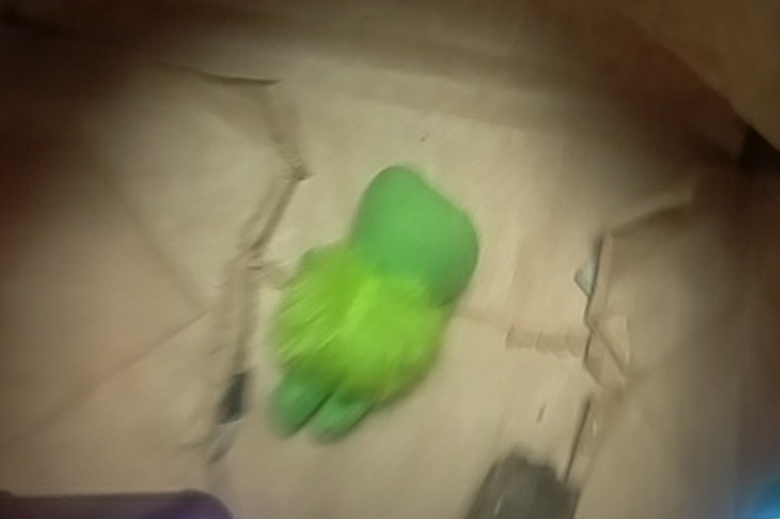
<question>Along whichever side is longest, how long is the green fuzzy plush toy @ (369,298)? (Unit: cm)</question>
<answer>7.5 cm</answer>
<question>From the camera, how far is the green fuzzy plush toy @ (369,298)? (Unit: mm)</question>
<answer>168 mm</answer>
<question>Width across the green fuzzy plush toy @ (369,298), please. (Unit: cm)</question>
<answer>4.3 cm</answer>
